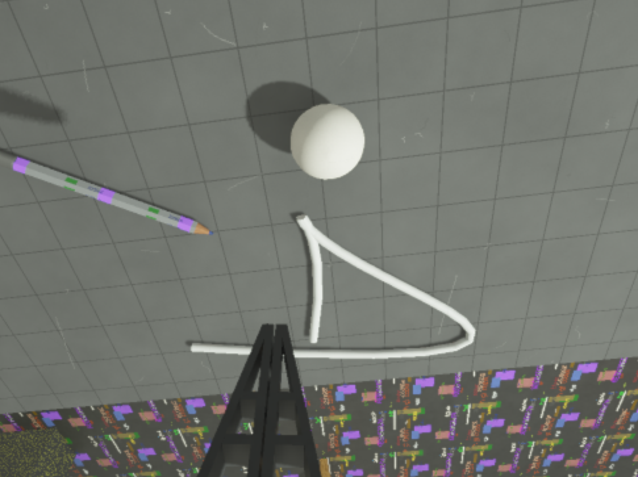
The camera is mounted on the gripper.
**Question:** Which one's further back, the pencil located at column 95, row 191 or pixel column 49, row 411? Use a full sentence.
**Answer:** Between the pencil located at column 95, row 191 and pixel column 49, row 411, the one lying at greater depth is pixel column 49, row 411.

**Question:** delta depth pixel column 75, row 471 vs the ball located at column 326, row 141? Use a full sentence.
**Answer:** The depth gap between the ball located at column 326, row 141 and the farther pixel column 75, row 471 is 65 in.

**Question:** For this photo, is pixel column 513, row 362 or pixel column 528, row 471 closer to the camera? Use a full sentence.
**Answer:** For pixel column 513, row 362 versus pixel column 528, row 471, closer to the camera is pixel column 513, row 362.

**Question:** Roughly how far is the ball located at column 326, row 141 from the pencil located at column 95, row 191 in the actual scene? Use a full sentence.
**Answer:** The 3D distance between the ball located at column 326, row 141 and the pencil located at column 95, row 191 comes to 6 in.

**Question:** For this image, determine the depth of pixel column 199, row 309. Use a full sentence.
**Answer:** The camera's distance to pixel column 199, row 309 comes out to 12 in.

**Question:** Length of the straight line joining pixel column 75, row 471 and pixel column 49, row 411? Use a full sentence.
**Answer:** In the real scene, pixel column 75, row 471 and pixel column 49, row 411 are separated by 18 in, point to point.

